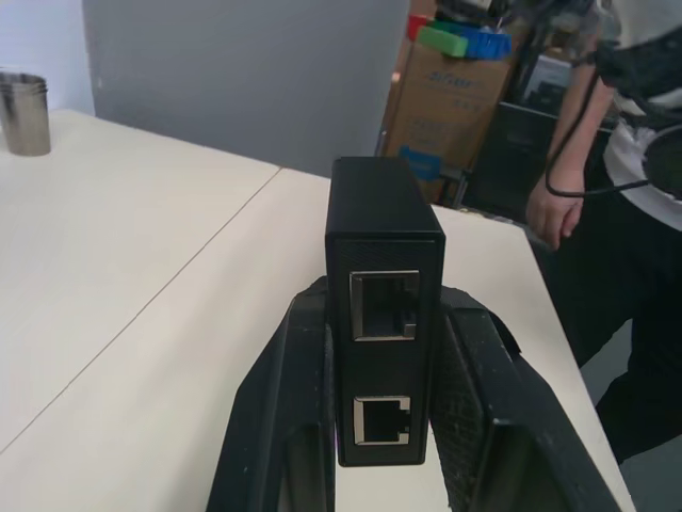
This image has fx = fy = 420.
With the gripper opened to 4 cm, will the box fit between the fingers? Reply YES or NO.
YES
How long is the box physically, in centimeters?
7.3 cm
Report the depth value at the box. Report lengths in centimeters.
7.1 cm
Checking: how far is the steel cup from my camera right now, in centimeters?
55.3 cm
